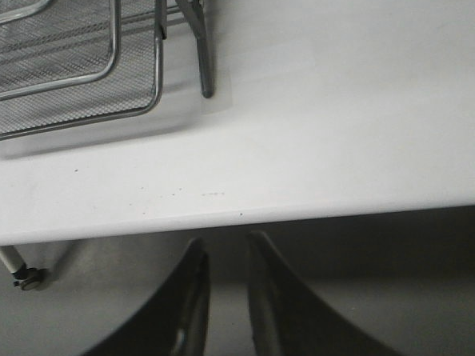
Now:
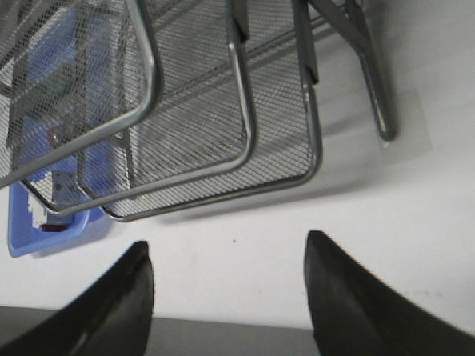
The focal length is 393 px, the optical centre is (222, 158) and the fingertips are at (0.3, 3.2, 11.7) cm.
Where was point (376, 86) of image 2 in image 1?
[204, 60]
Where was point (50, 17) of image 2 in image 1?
out of view
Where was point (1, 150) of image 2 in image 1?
out of view
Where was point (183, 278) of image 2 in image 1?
[19, 204]
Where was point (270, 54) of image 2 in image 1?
[129, 27]
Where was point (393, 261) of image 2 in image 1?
[198, 175]
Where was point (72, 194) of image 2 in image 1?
out of view
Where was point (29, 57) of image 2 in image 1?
out of view
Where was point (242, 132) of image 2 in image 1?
[109, 49]
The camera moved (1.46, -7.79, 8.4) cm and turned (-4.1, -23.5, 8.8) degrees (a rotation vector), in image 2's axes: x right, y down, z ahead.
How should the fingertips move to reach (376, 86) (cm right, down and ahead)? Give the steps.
Same point in image 1: (204, 60)
Lens distortion: small
Corrected for the turn = (204, 60) rotated by (4.1, 23.5, -8.8) degrees = (354, 13)
Shift in y = 13 - 86 = -73 px
Pixels from centre = 13 - 158 = -145 px
Depth = (focal length × move down - pixels from centre × move ahead) / shift = (393 × (-7.79) - (-145) × 8.4) / (-73) = (-3061.47 - (-1218)) / (-73) = -1843.47 / (-73) = 25.3 cm
Right of the camera ≈ 9.7 cm
Down from the camera ≈ -4.6 cm
From the fingertips = (right, down, depth) - fingertips = (9.7, -4.6, 25.3) - (0.3, 3.2, 11.7) = (9.4, -7.8, 13.6) cm
Would closing now pinch that exact spot? no
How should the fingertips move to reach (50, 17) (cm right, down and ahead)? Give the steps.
Same point in image 1: out of view, so can't triangulate
Depth by eye ≈ 26.5 cm
Right of the camera = (x - centre x) × depth / focal length = (50 - 222) × 26.5 / 393 = -11.6 cm
Down from the camera = (y - centre y) × depth / focal length = (17 - 158) × 26.5 / 393 = -9.5 cm
From the fingertips = (right, down, depth) - fingertips = (-11.6, -9.5, 26.5) - (0.3, 3.2, 11.7) = (-11.9, -12.7, 14.8) cm
Would closing now pinch that exact spot? no
